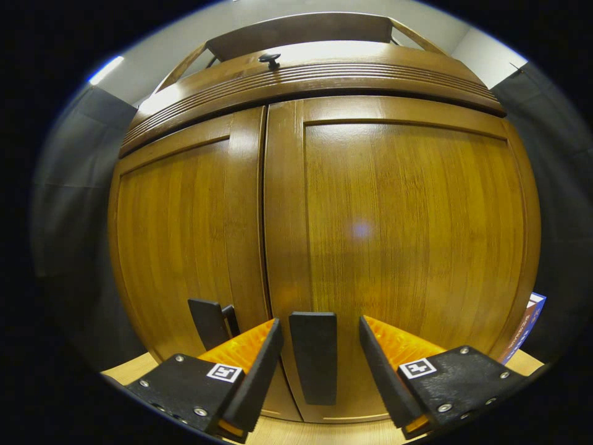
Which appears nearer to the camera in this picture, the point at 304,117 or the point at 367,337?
the point at 367,337

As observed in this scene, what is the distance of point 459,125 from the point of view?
0.111 m

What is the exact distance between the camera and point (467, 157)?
0.369 ft

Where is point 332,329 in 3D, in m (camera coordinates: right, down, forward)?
(0.025, 0.088, 0.123)

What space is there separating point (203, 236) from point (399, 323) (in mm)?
194

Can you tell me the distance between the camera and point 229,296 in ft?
0.536

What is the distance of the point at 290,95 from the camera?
0.503 feet

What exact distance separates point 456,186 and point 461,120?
0.260 ft

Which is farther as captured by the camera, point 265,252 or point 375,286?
point 265,252

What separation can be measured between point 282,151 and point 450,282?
0.183 metres

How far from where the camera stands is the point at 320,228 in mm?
143

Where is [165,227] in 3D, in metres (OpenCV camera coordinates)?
(-0.146, 0.005, 0.186)

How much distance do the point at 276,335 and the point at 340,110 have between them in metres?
0.205

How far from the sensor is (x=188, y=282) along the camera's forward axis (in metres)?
0.177

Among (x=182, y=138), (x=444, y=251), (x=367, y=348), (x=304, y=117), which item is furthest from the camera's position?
(x=182, y=138)

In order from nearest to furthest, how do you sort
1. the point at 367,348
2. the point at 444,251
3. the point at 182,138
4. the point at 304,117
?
the point at 367,348, the point at 444,251, the point at 304,117, the point at 182,138

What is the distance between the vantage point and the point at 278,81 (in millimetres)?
155

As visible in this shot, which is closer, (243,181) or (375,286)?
(375,286)

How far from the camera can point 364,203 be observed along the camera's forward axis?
0.136 meters

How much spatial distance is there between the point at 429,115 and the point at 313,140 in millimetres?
108

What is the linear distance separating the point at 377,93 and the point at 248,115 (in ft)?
0.408

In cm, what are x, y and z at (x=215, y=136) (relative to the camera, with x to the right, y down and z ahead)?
(-8.0, -9.5, 16.5)

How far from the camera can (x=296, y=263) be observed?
0.145 meters
